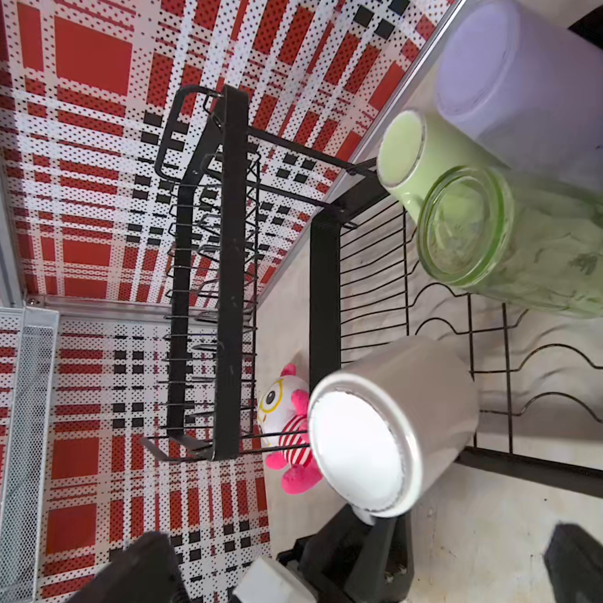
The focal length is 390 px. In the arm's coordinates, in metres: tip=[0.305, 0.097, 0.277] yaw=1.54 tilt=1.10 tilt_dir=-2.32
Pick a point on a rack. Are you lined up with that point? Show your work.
Rack: at (374, 297)
Going straight down, the gripper lands at: (359, 562)
Gap right in the image ≈ -0.329 m (as if seen from straight overhead; perspective puts the point's pixel right of the landing spot)
Gap up in the image ≈ 0.174 m
Image right, in the arm's axes = (cos(yaw), sin(yaw)) = (cos(1.54), sin(1.54)) = (0.031, 1.000)
Image up, in the arm's axes = (-sin(yaw), cos(yaw)) = (-1.000, 0.031)
Move = gap right · image right + gap up · image up = -0.329 · (0.031, 1.000) + 0.174 · (-1.000, 0.031) = (-0.184, -0.324) m
New position = tip + move = (0.305, 0.097) + (-0.184, -0.324) = (0.121, -0.227) m
Distance to move = √((-0.184)² + (-0.324)²) = 0.373 m
Lined up (within 0.02 m)? 0.373 ≥ 0.02, so no
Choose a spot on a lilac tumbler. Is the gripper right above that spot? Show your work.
Lilac tumbler: at (530, 90)
Going straight down, the gripper lands at: (359, 562)
Gap right in the image ≈ -0.024 m (as if seen from straight overhead; perspective puts the point's pixel right of the landing spot)
Gap up in the image ≈ 0.198 m
Image right, in the arm's axes = (cos(yaw), sin(yaw)) = (cos(1.54), sin(1.54)) = (0.031, 1.000)
Image up, in the arm's axes = (-sin(yaw), cos(yaw)) = (-1.000, 0.031)
Move = gap right · image right + gap up · image up = -0.024 · (0.031, 1.000) + 0.198 · (-1.000, 0.031) = (-0.199, -0.018) m
New position = tip + move = (0.305, 0.097) + (-0.199, -0.018) = (0.106, 0.079) m
Distance to move = √((-0.199)² + (-0.018)²) = 0.200 m
Lined up (within 0.02 m)? 0.200 ≥ 0.02, so no
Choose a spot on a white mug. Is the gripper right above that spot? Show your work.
White mug: at (394, 409)
Going straight down, the gripper lands at: (359, 562)
Gap right in the image ≈ -0.082 m (as if seen from straight overhead; perspective puts the point's pixel right of the landing spot)
Gap up in the image ≈ 0.034 m
Image right, in the arm's axes = (cos(yaw), sin(yaw)) = (cos(1.54), sin(1.54)) = (0.031, 1.000)
Image up, in the arm's axes = (-sin(yaw), cos(yaw)) = (-1.000, 0.031)
Move = gap right · image right + gap up · image up = -0.082 · (0.031, 1.000) + 0.034 · (-1.000, 0.031) = (-0.037, -0.081) m
New position = tip + move = (0.305, 0.097) + (-0.037, -0.081) = (0.268, 0.016) m
Distance to move = √((-0.037)² + (-0.081)²) = 0.089 m
Lined up (within 0.02 m)? 0.089 ≥ 0.02, so no
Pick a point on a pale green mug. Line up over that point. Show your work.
Pale green mug: at (425, 146)
Going straight down, the gripper lands at: (359, 562)
Gap right in the image ≈ -0.115 m (as if seen from straight overhead; perspective puts the point's pixel right of the landing spot)
Gap up in the image ≈ 0.221 m
Image right, in the arm's axes = (cos(yaw), sin(yaw)) = (cos(1.54), sin(1.54)) = (0.031, 1.000)
Image up, in the arm's axes = (-sin(yaw), cos(yaw)) = (-1.000, 0.031)
Move = gap right · image right + gap up · image up = -0.115 · (0.031, 1.000) + 0.221 · (-1.000, 0.031) = (-0.225, -0.108) m
New position = tip + move = (0.305, 0.097) + (-0.225, -0.108) = (0.080, -0.011) m
Distance to move = √((-0.225)² + (-0.108)²) = 0.250 m
Lined up before moving (within 0.02 m)? 0.250 ≥ 0.02, so no
